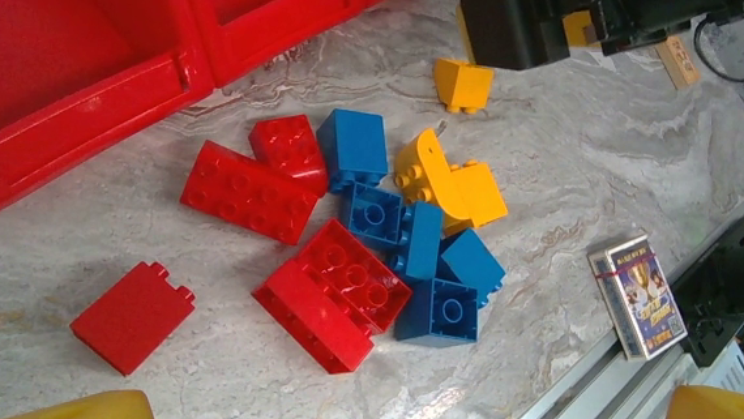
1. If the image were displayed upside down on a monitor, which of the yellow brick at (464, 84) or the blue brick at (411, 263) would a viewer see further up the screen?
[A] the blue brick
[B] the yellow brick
A
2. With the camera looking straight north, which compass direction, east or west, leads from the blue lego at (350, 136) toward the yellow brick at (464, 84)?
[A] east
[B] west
A
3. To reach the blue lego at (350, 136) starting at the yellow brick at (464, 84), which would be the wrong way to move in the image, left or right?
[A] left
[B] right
B
